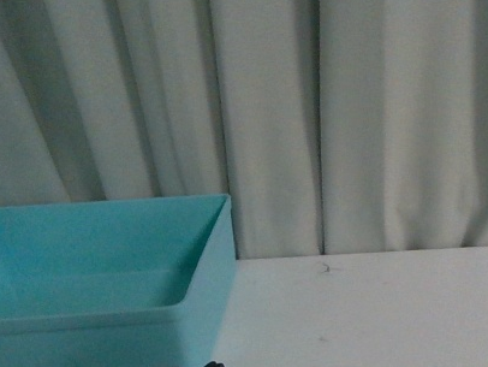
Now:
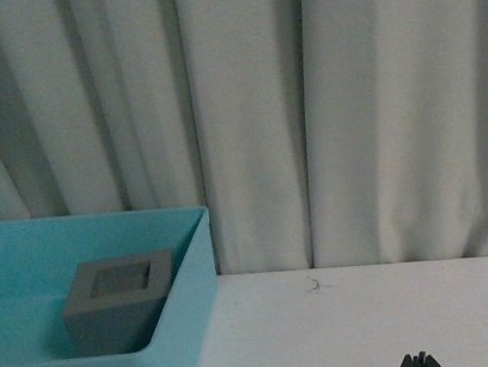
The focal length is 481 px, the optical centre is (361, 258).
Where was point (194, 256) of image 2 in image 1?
[217, 239]
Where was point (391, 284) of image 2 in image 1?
[395, 269]
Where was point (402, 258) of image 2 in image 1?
[405, 246]
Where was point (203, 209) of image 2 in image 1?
[226, 197]
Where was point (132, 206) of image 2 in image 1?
[163, 194]
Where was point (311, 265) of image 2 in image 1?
[322, 252]
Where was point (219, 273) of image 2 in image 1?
[238, 258]
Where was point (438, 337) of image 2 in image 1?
[437, 313]
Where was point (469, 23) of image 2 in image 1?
[466, 32]
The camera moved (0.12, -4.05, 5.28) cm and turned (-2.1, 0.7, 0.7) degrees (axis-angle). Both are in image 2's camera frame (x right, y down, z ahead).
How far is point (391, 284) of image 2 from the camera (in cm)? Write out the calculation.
Same point in image 1: (395, 269)
Lens distortion: small
With the camera's turn undone = (395, 269) rotated by (2.1, -0.7, -0.7) degrees = (389, 251)
Parallax in y = 251 - 284 = -33 px
Pixels from centre = 251 - 258 = -7 px
Depth = (focal length × move down - pixels from centre × move ahead) / parallax = (481 × (-4.05) - (-7) × 5.28) / (-33) = (-1948.05 - (-36.96)) / (-33) = -1911.09 / (-33) = 57.9 cm
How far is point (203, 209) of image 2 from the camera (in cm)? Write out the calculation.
Same point in image 1: (226, 197)
Lens distortion: small
With the camera's turn undone = (226, 197) rotated by (2.1, -0.7, -0.7) degrees = (218, 180)
Parallax in y = 180 - 209 = -29 px
Pixels from centre = 180 - 258 = -78 px
Depth = (focal length × move down - pixels from centre × move ahead) / parallax = (481 × (-4.05) - (-78) × 5.28) / (-29) = (-1948.05 - (-411.84)) / (-29) = -1536.21 / (-29) = 53.0 cm
